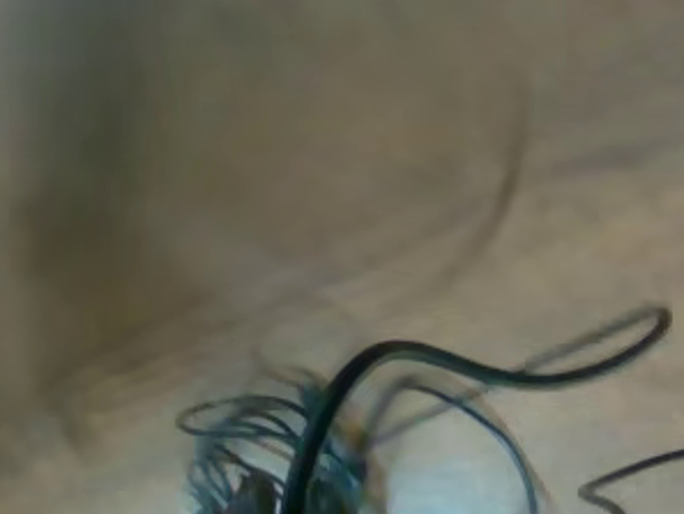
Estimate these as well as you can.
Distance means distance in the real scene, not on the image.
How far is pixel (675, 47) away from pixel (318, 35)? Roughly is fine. About 16 centimetres
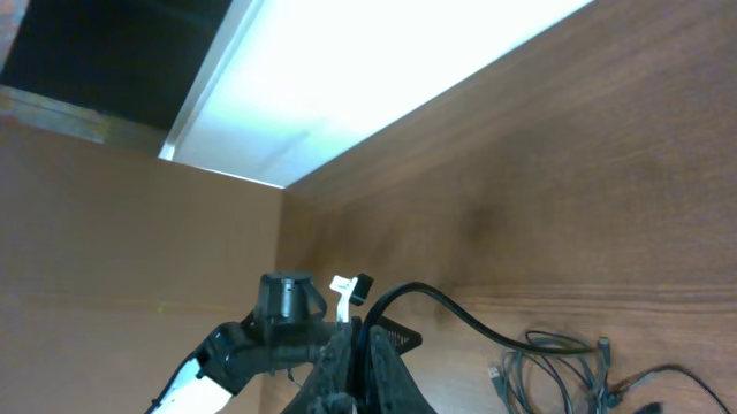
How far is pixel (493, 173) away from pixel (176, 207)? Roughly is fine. About 91 centimetres
